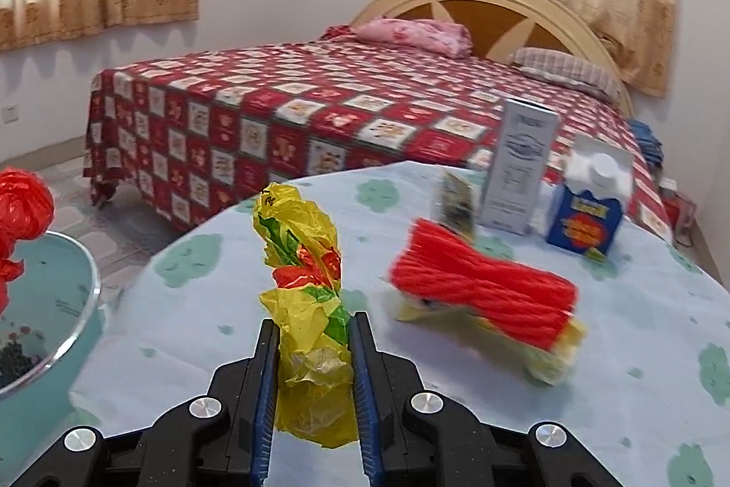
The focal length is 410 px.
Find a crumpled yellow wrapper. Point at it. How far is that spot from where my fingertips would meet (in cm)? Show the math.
Where the fingertips would meet: at (312, 339), depth ≈ 12.9 cm
Crumpled yellow wrapper: at (307, 308), depth ≈ 11.2 cm
Forward = object depth - fingertip depth = 11.2 - 12.9 = -1.7 cm
Right of the fingertips ≈ -0.1 cm
Down from the fingertips ≈ -1.4 cm
Straight-line distance = sqrt(forward^2 + right^2 + down^2) = sqrt((-1.7)^2 + (-0.1)^2 + (-1.4)^2) = 2.2 cm
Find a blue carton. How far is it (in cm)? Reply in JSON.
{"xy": [588, 208], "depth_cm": 33.5}
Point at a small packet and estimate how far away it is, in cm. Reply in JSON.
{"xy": [456, 201], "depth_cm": 39.9}
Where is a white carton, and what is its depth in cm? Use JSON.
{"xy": [521, 174], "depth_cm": 35.9}
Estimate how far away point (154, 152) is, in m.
1.145
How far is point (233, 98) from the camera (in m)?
0.863
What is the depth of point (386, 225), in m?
0.373
